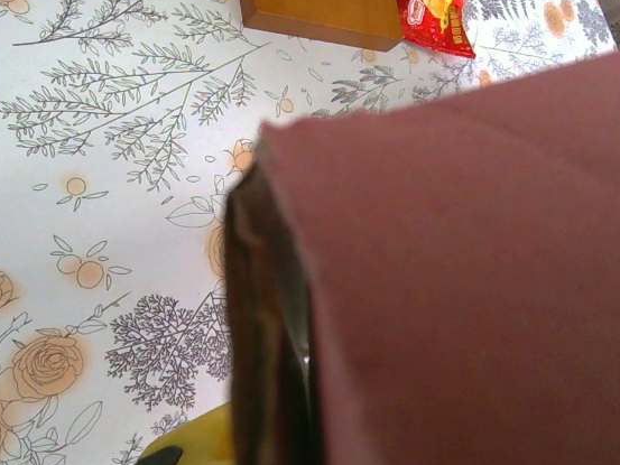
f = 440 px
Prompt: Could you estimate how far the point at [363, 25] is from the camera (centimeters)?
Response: Approximately 30.0 cm.

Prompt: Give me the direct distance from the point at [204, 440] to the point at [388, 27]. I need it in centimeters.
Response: Approximately 31.3 cm.

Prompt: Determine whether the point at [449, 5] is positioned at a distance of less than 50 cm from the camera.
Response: Yes.

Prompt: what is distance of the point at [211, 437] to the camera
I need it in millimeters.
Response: Approximately 72 mm.

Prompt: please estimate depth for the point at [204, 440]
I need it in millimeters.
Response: Approximately 66 mm.

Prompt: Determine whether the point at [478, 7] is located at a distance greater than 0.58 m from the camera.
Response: No.

